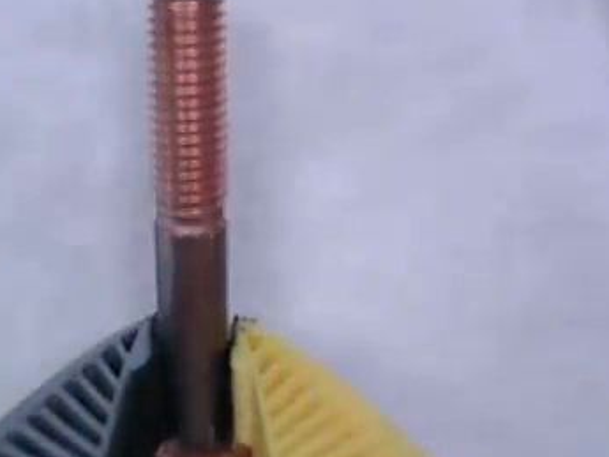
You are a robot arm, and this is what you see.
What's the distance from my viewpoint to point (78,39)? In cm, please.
11.3 centimetres.
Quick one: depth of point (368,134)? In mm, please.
123 millimetres or so.
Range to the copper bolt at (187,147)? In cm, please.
Looks like 10.6 centimetres.
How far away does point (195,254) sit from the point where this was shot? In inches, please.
Approximately 4.4 inches.
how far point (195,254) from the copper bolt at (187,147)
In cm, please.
approx 1.6 centimetres
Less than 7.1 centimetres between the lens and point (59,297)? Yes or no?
no
